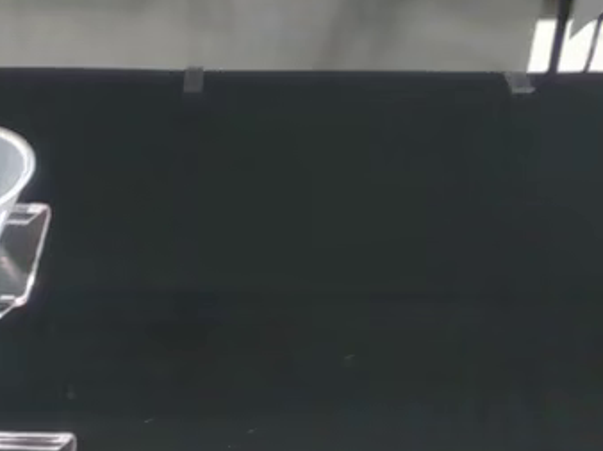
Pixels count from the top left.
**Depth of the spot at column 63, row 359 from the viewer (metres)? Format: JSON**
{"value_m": 0.692}

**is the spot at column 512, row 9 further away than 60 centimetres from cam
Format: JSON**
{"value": true}

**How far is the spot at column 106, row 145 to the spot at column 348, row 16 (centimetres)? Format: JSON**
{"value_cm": 57.4}

